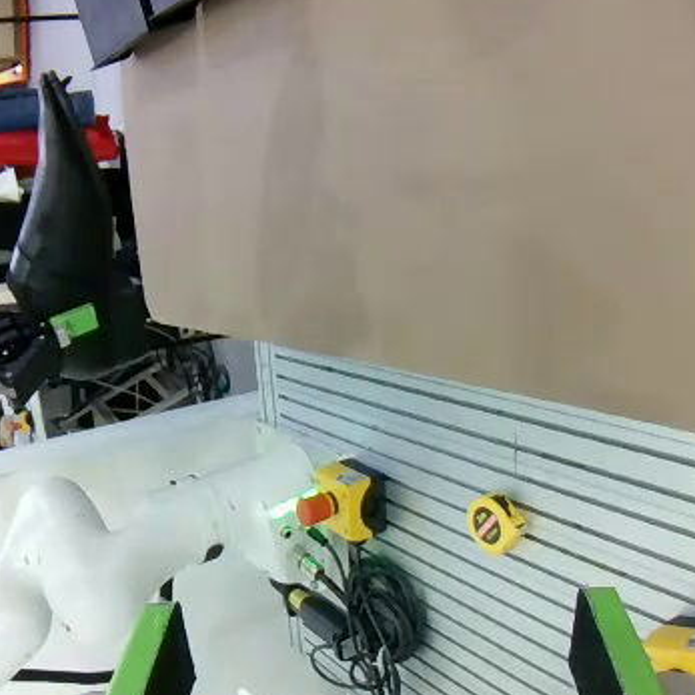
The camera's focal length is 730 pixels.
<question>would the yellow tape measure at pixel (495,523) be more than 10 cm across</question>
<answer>no</answer>
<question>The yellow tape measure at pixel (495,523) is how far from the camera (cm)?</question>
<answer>Roughly 71.4 cm.</answer>
